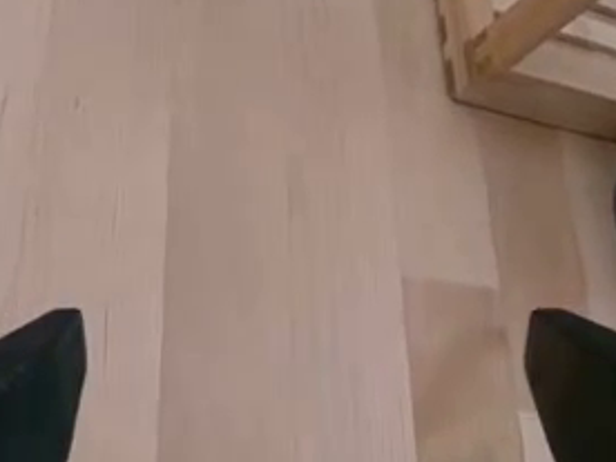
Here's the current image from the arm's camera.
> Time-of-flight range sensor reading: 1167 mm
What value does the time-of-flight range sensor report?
The time-of-flight range sensor reports 1167 mm.
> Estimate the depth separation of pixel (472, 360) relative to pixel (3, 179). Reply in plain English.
5.7 centimetres behind.
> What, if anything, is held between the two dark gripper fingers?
Nothing
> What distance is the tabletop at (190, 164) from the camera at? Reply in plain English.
Estimated at 25.4 centimetres.
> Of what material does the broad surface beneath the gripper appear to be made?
Wood, or a wood-look material
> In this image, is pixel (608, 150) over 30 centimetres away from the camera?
yes
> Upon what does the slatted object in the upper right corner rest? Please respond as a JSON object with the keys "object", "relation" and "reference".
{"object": "slatted object", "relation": "on", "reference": "flat surface"}
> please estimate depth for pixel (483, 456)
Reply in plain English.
Roughly 26.4 centimetres.
